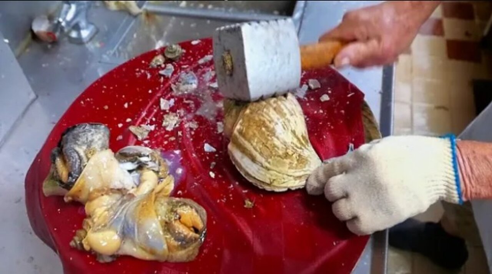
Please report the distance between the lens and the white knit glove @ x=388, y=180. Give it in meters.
It's roughly 1.135 m from the lens.
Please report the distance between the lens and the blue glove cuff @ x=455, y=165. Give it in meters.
It's roughly 1.159 m from the lens.
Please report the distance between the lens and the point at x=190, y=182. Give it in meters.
It's roughly 1.245 m from the lens.
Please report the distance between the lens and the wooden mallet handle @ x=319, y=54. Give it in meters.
It's roughly 1.264 m from the lens.
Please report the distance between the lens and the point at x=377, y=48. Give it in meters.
It's roughly 1.306 m from the lens.
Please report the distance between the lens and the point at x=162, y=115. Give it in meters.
It's roughly 1.323 m from the lens.
